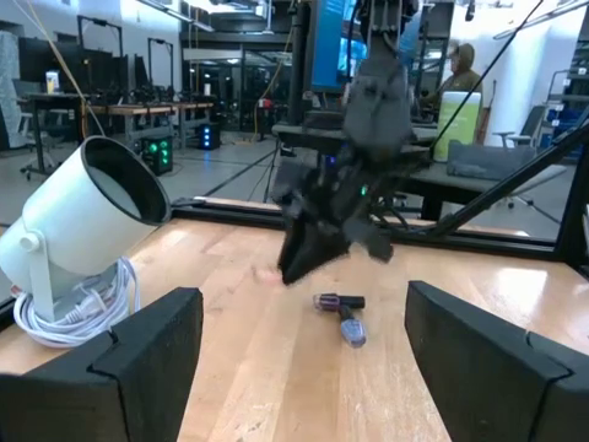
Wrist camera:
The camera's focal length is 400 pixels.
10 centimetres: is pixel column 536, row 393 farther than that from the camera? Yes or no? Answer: no
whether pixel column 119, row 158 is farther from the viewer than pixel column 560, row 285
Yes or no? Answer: no
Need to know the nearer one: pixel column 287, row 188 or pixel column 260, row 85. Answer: pixel column 287, row 188
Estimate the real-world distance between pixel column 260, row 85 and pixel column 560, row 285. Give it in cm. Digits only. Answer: 504.2
